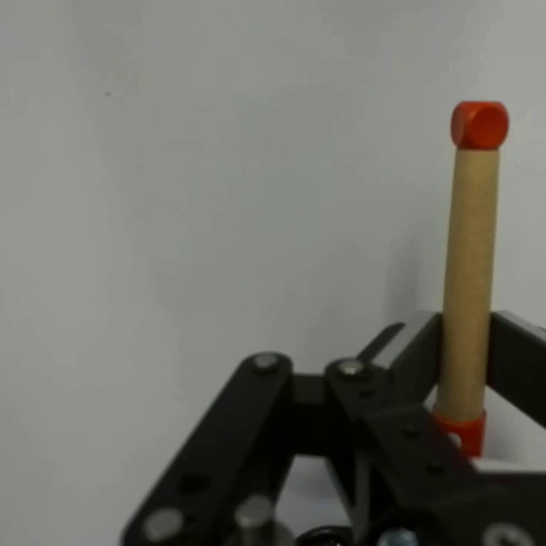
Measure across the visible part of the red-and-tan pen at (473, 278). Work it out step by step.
True size ≈ 1.3 cm
Opposite edges: (445, 277), (492, 280)
Apparent size = √((492 − 445)² + (280 − 277)²) = 47 px
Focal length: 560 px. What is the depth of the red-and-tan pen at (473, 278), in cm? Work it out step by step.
Distance = focal length × true size ÷ apparent size = 560 × 1.3 ÷ 47 = 15.5 cm
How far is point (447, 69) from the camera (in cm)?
17.4
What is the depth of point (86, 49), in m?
0.189
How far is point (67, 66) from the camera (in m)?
0.192
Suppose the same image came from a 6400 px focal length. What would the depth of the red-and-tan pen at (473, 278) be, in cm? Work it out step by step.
Distance = focal length × true size ÷ apparent size = 6400 × 1.3 ÷ 47 = 177.0 cm
